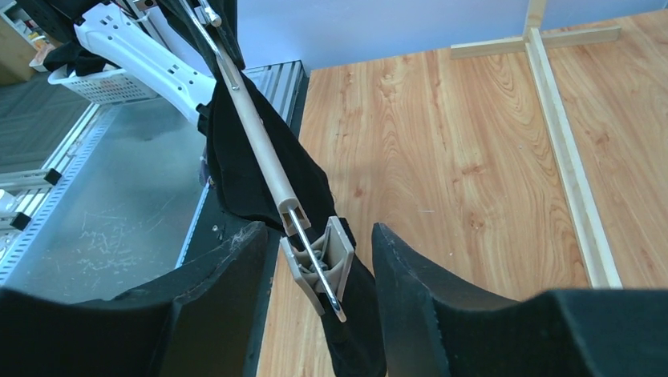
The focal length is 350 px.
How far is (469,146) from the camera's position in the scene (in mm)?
528

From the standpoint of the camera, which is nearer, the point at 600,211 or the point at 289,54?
the point at 600,211

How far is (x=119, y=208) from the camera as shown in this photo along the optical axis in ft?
2.090

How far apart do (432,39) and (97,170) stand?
29.90 inches

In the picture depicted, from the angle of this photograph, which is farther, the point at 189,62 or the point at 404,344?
the point at 189,62

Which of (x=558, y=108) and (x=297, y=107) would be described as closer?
(x=558, y=108)

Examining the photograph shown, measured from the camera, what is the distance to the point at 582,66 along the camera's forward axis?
1.871ft

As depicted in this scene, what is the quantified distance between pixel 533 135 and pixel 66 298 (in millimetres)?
762

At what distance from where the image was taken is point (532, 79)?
1.905ft

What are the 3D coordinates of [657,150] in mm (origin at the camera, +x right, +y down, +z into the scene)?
(425, -50, 450)

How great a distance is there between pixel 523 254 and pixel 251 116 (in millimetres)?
370

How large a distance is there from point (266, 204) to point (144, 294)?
0.521 feet

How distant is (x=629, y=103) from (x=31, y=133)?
3112 millimetres

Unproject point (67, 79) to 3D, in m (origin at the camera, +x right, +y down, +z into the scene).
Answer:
(-0.604, -0.247, 0.770)

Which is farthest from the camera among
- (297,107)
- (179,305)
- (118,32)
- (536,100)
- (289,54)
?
(289,54)

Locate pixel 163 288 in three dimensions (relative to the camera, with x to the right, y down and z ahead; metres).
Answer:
(-0.038, 0.022, 0.077)

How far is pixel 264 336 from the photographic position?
1.406ft

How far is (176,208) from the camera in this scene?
0.600m

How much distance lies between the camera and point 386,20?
691 millimetres

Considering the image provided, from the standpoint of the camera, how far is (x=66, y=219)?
0.653 meters

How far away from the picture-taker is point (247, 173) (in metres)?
0.250

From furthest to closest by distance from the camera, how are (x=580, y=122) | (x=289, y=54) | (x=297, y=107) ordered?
(x=289, y=54) → (x=297, y=107) → (x=580, y=122)

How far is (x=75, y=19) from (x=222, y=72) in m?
0.369
